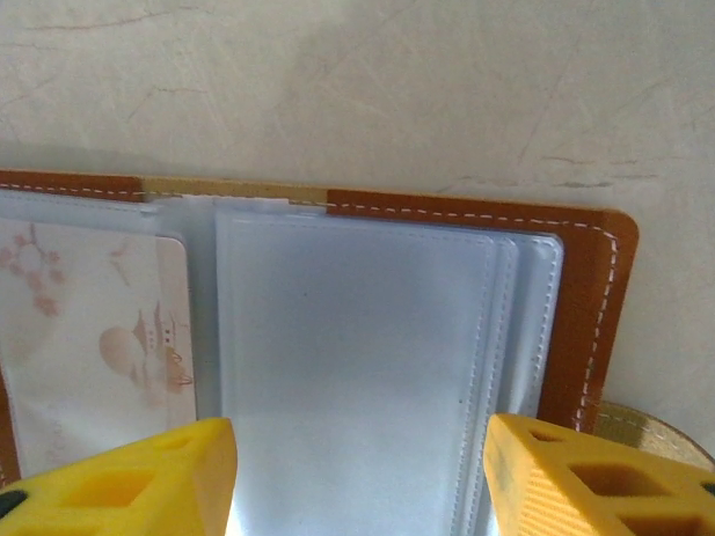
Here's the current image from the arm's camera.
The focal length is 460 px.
the surface at [462, 80] camera depth (mm) = 87
the surface at [292, 199]/the surface at [194, 501] closer to camera = surface at [194, 501]
the surface at [206, 81] depth value (mm) = 96
the surface at [453, 124] camera range (mm) = 89
camera depth of the surface at [240, 222] (mm) = 95
the surface at [306, 396] distance from viewpoint (mm) = 102
